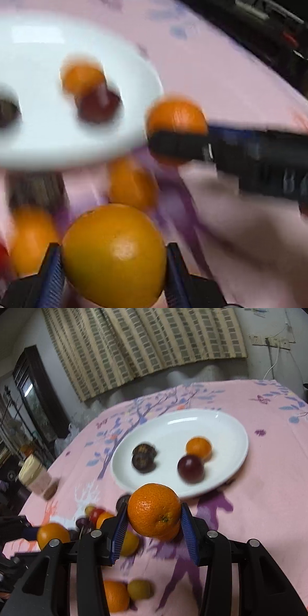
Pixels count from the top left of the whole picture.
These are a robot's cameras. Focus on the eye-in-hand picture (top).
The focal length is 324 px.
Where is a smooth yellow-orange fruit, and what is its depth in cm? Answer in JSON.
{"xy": [116, 258], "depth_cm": 10.8}
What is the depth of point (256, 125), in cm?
36.4
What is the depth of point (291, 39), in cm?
94.0
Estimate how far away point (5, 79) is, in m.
0.313
